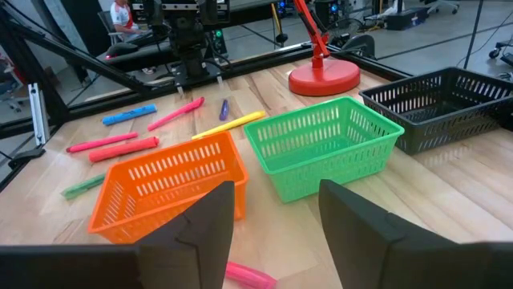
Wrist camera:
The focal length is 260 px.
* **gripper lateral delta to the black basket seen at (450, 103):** 28.4 cm right
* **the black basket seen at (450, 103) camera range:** 38.9 cm
